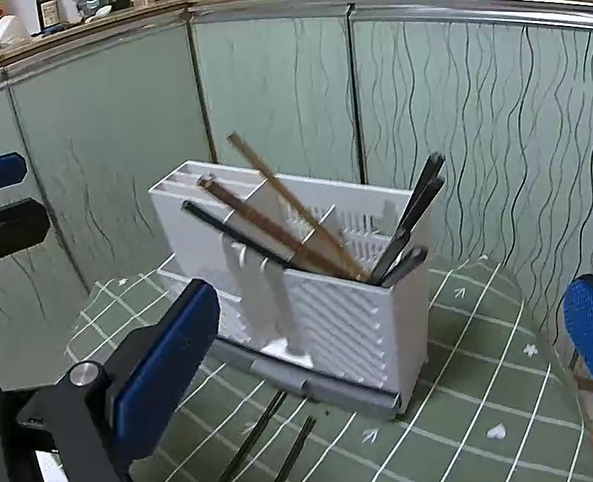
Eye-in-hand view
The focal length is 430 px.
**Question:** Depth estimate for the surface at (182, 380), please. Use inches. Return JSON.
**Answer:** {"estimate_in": 3.9}

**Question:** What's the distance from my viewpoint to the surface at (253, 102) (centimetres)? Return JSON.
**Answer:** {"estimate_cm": 87.7}

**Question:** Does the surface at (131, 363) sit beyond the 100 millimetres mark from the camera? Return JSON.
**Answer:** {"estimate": false}

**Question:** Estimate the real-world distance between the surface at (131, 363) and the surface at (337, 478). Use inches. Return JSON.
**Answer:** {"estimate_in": 11.7}

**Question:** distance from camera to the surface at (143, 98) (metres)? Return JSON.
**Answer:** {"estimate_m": 0.885}

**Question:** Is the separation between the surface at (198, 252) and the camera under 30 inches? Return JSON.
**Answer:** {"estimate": true}

